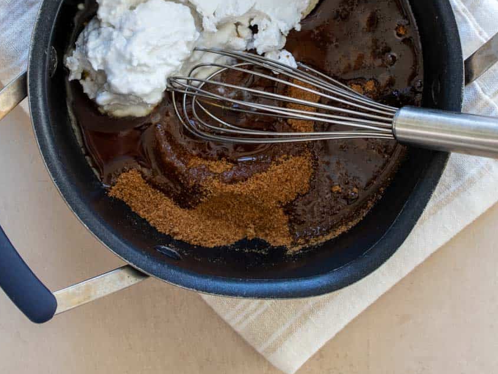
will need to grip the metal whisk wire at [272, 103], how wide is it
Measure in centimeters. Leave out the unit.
4.0
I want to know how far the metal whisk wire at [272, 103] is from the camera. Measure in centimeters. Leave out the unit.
53.2
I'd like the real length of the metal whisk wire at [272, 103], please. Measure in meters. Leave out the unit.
0.109
